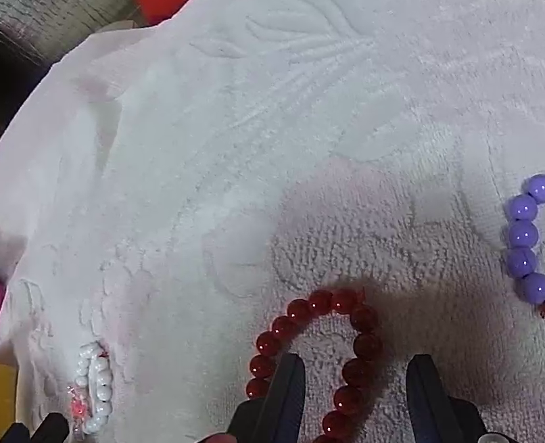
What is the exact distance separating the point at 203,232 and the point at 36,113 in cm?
50.7

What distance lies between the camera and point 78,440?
0.243m

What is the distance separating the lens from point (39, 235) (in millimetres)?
489

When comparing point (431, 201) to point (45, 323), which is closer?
point (431, 201)

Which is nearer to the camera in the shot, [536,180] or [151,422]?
[536,180]

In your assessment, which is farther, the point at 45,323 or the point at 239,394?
the point at 45,323

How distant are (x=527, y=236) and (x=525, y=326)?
28 mm

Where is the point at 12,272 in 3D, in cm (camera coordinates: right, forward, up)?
(-43.3, 58.4, -7.0)

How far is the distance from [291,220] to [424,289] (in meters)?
0.067

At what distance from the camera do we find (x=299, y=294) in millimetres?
161

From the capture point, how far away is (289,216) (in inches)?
7.01

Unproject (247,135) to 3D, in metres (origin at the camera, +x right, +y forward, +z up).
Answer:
(-0.015, 0.226, 0.047)

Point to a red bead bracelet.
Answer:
(351, 368)

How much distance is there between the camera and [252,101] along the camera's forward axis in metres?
0.242

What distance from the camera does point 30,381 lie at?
0.327 metres

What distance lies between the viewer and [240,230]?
0.194 metres

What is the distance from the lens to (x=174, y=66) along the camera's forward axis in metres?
0.372

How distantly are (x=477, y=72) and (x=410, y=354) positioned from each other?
0.117 m
